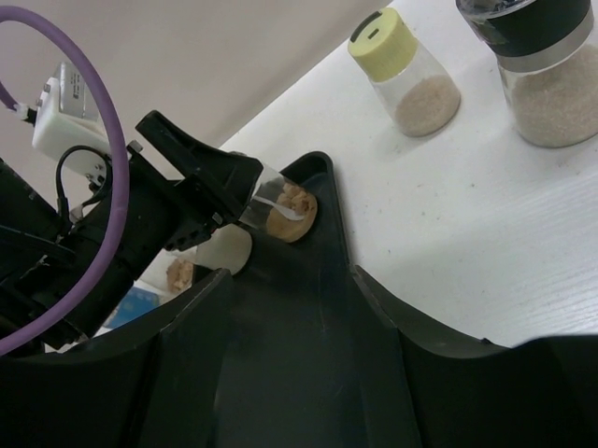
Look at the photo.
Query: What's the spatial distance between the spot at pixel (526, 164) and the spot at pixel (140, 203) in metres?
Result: 0.286
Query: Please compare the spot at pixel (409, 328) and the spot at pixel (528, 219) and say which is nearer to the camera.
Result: spot at pixel (409, 328)
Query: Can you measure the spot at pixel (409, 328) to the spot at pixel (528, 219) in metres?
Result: 0.224
